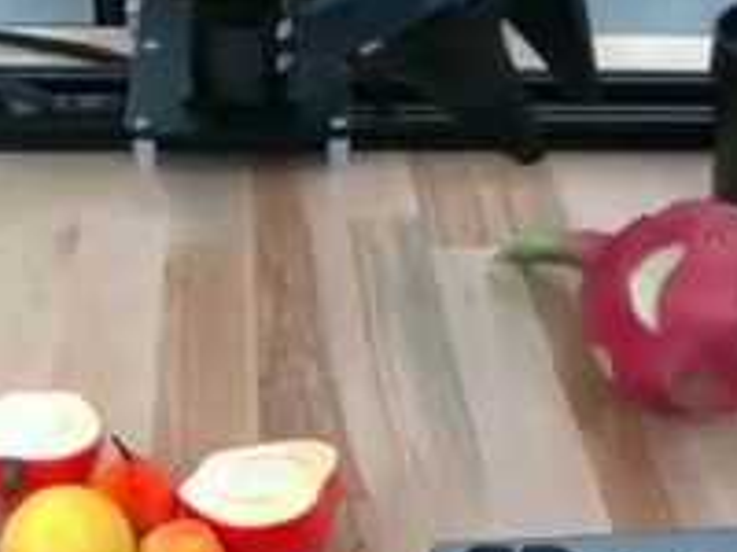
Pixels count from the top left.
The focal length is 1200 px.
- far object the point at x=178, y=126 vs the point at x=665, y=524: The point at x=178, y=126
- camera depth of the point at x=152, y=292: 0.567 m
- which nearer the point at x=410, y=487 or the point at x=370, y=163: The point at x=410, y=487
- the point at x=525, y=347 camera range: 0.543 m
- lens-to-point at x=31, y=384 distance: 0.507 m
